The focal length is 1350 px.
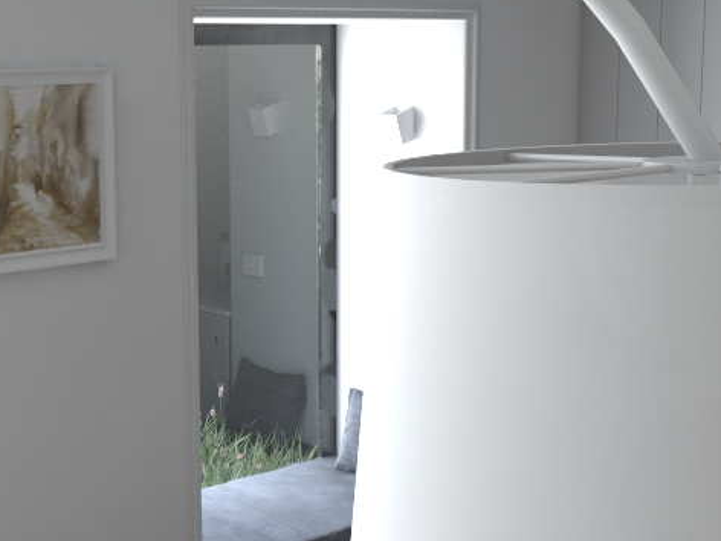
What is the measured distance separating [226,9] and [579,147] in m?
2.61

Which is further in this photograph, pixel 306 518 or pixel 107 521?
pixel 306 518

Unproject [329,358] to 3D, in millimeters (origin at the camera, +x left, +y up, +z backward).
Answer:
(110, -307, -4727)

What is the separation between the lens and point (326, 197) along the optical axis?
4.62 meters

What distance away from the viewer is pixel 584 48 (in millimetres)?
4533

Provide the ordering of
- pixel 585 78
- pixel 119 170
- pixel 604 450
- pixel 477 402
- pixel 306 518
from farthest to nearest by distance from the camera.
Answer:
pixel 585 78, pixel 306 518, pixel 119 170, pixel 477 402, pixel 604 450

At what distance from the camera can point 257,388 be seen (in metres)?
4.52

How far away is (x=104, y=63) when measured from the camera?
325 centimetres

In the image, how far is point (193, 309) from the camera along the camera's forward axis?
3.52 metres

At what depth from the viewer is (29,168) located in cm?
312

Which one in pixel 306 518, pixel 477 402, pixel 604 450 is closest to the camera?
pixel 604 450

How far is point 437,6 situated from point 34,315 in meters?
1.58

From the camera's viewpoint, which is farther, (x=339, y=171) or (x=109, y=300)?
(x=339, y=171)

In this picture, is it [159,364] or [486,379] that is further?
[159,364]

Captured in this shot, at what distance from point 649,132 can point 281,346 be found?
139 centimetres

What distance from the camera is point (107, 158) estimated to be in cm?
327

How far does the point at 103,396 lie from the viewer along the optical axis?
11.1ft

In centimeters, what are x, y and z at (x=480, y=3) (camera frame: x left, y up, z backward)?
(-36, 82, -417)

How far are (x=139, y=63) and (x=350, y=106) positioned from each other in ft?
4.38

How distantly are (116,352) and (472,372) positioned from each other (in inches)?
109

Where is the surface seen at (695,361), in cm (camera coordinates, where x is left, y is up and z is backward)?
(-16, -4, -65)

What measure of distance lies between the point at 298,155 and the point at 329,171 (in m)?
0.15

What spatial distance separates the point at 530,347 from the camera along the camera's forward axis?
26.8 inches
